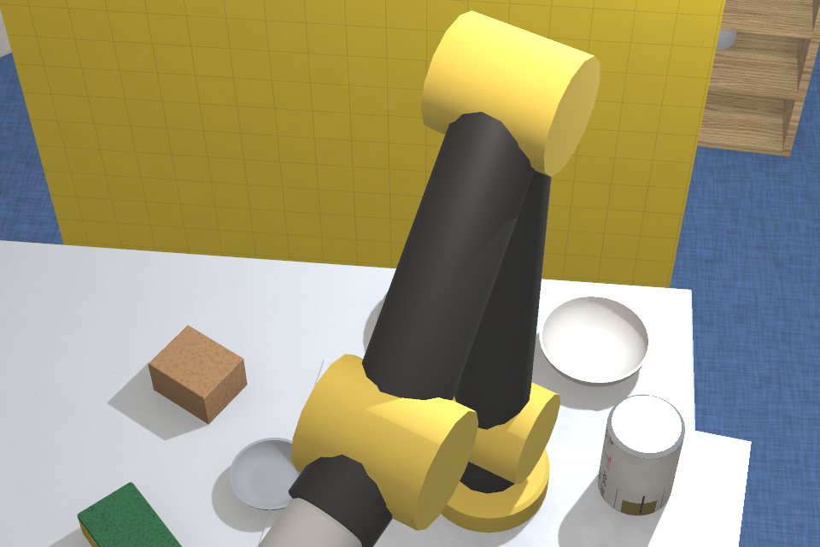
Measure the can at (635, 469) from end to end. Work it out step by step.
Physical span ~ 12.4 cm
Edges: (626, 513), (653, 395)
Span in the image = sqrt((653 - 626)**2 + (513 - 395)**2) = 121 px
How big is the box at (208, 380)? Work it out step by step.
Physical span ~ 9.0 cm
Edges: (162, 351), (235, 397)
Span in the image = sqrt((235 - 162)**2 + (397 - 351)**2) = 86 px
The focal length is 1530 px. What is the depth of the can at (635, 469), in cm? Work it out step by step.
Distance = focal length * physical span / span in the image = 1530 * 12.4 / 121 = 156.8 cm
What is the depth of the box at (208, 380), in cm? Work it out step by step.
Distance = focal length * physical span / span in the image = 1530 * 9.0 / 86 = 160.1 cm
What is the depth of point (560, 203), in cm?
194.3
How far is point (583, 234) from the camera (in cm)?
198.3
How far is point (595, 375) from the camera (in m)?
1.63
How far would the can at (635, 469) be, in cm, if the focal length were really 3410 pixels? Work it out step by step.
Distance = focal length * physical span / span in the image = 3410 * 12.4 / 121 = 349.5 cm
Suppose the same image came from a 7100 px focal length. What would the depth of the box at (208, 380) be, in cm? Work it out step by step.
Distance = focal length * physical span / span in the image = 7100 * 9.0 / 86 = 743.0 cm
